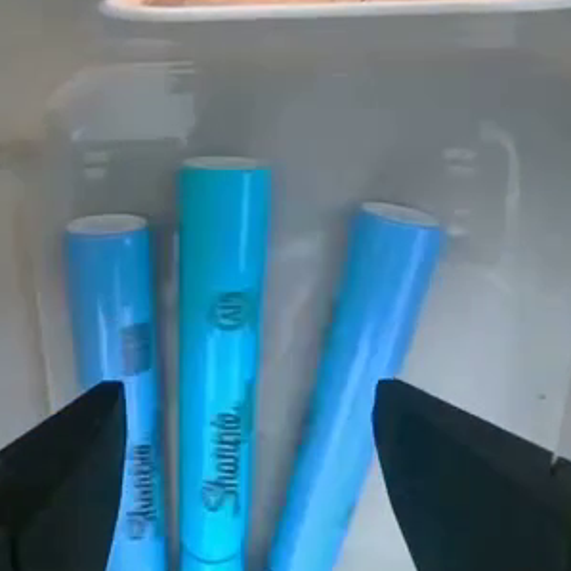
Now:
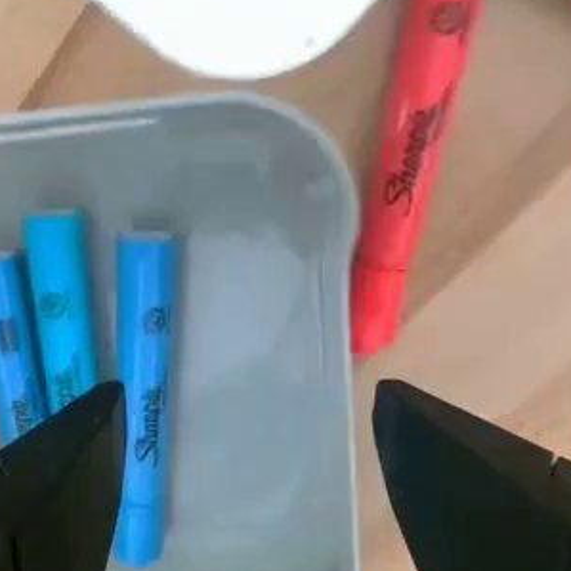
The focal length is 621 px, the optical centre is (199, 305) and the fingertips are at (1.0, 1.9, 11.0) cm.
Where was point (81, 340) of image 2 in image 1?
[259, 365]
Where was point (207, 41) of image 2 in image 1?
out of view
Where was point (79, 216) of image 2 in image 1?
[271, 176]
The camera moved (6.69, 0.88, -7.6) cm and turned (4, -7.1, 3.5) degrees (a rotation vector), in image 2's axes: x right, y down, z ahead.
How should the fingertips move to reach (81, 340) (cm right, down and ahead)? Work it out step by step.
In image 1: (259, 365)
Lens distortion: small
Without the rotation = (259, 365) rotated by (-4, 7.1, -3.5) degrees = (344, 405)
Shift in x = 344 − 81 = 263 px
Pixels from centre = 344 − 199 = 145 px
Depth = (focal length × move right − pixels from centre × move ahead) ÷ shift = (621 × 6.69 − 145 × (-7.6)) ÷ 263 = (4154.49 − (-1102)) ÷ 263 = 5256.49 ÷ 263 = 20.0 cm
Right of the camera = (x − centre x) × depth ÷ focal length = (81 − 199) × 20.0 ÷ 621 = -3.8 cm
Down from the camera = (y − centre y) × depth ÷ focal length = (340 − 305) × 20.0 ÷ 621 = 1.1 cm
Offset = (right, down, depth) − fingertips = (-3.8, 1.1, 20.0) − (1.0, 1.9, 11.0) = (-4.8, -0.8, 9.0) cm
Between the fingers? no
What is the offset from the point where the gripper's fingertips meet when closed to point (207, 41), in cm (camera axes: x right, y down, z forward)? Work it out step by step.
In image 1: out of view, so can't triangulate
Depth ≈ 11.1 cm
Right of the camera = (x − centre x) × depth ÷ focal length = (207 − 199) × 11.1 ÷ 621 = 0.1 cm
Down from the camera = (y − centre y) × depth ÷ focal length = (41 − 305) × 11.1 ÷ 621 = -4.7 cm
Offset = (right, down, depth) − fingertips = (0.1, -4.7, 11.1) − (1.0, 1.9, 11.0) = (-0.9, -6.6, 0.1) cm
Between the fingers? no
